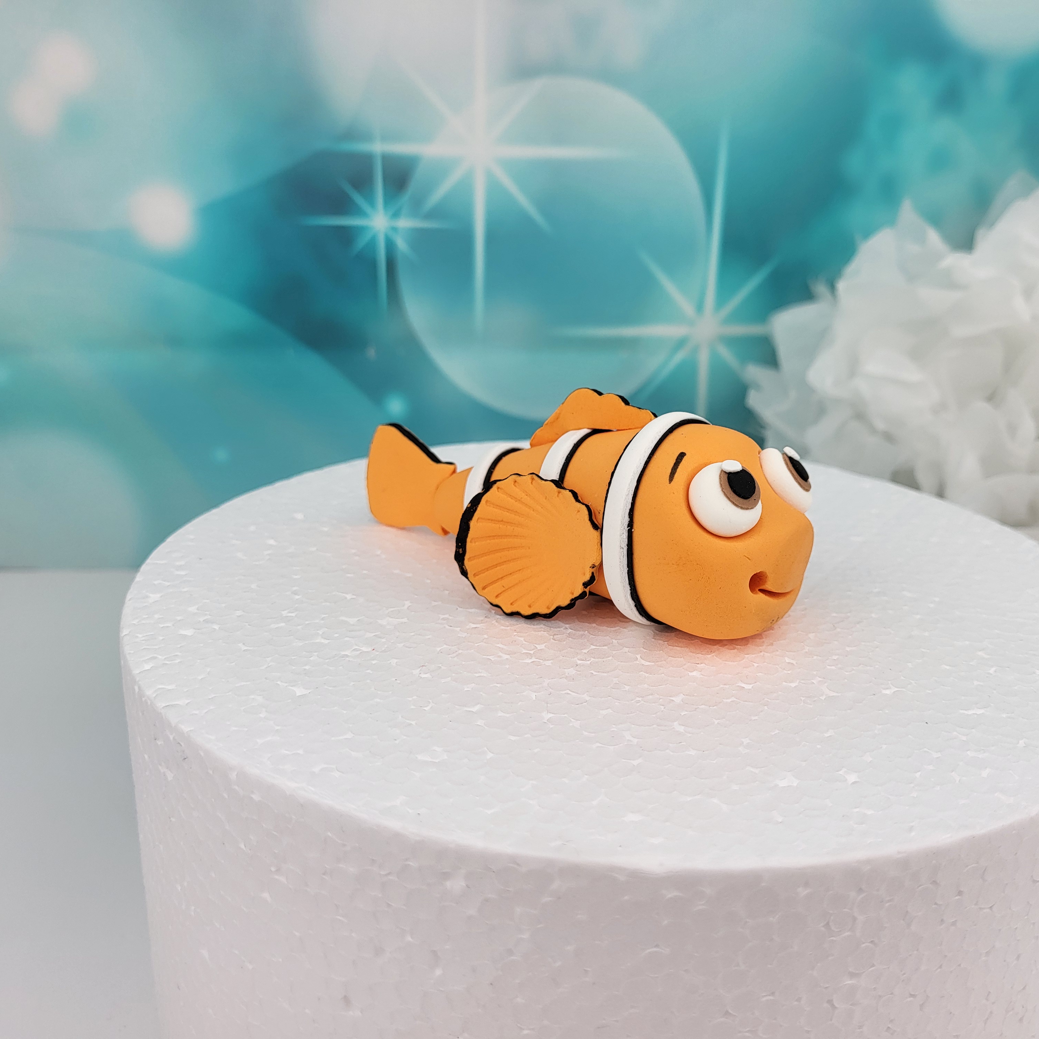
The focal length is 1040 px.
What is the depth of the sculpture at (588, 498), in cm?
20.0
